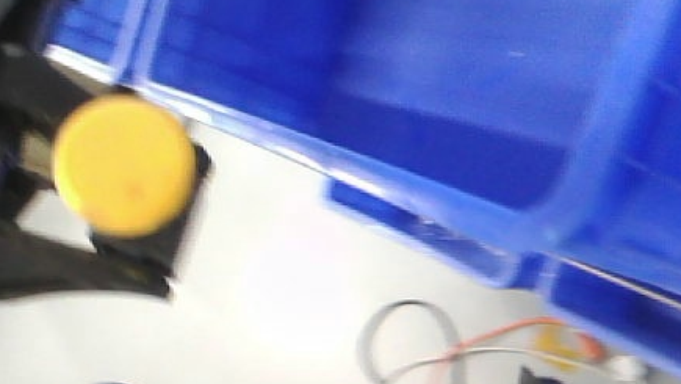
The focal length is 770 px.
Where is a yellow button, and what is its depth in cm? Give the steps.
Pixel: (124, 152)
Opposite edges: (73, 112), (176, 215)
Apparent span = √((176 − 73)² + (215 − 112)²) = 146 px
True span ≈ 3.9 cm
Depth = focal length × true span / apparent span = 770 × 3.9 / 146 = 20.6 cm
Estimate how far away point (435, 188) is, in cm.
30.0
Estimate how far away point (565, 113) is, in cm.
46.3
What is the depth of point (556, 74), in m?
0.475
